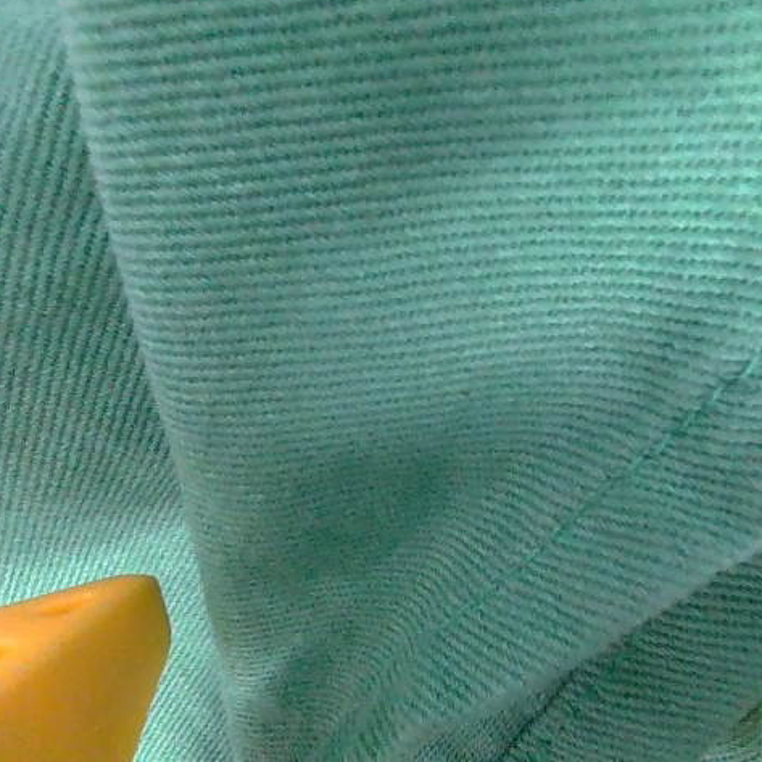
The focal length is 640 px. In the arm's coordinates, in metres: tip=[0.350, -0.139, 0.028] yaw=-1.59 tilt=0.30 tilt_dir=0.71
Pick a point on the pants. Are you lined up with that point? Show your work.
Pants: pixel (485, 360)
Going straight down, the gripper lands at: (463, 612)
Error right in the image ≈ 0.005 m
Error up in the image ≈ 0.041 m
Image right, in the arm's axes = (cos(yaw), sin(yaw)) = (cos(-1.59), sin(-1.59)) = (-0.019, -1.000)
Image up, in the arm's axes = (-sin(yaw), cos(yaw)) = (1.000, -0.019)
Move = error right · image right + error up · image up = 0.005 · (-0.019, -1.000) + 0.041 · (1.000, -0.019) = (0.041, -0.006) m
New position = tip + move = (0.350, -0.139) + (0.041, -0.006) = (0.391, -0.145) m
Length of the move = √(0.041² + (-0.006)²) = 0.041 m
Lined up (within 0.02 m)? 0.041 ≥ 0.02, so no
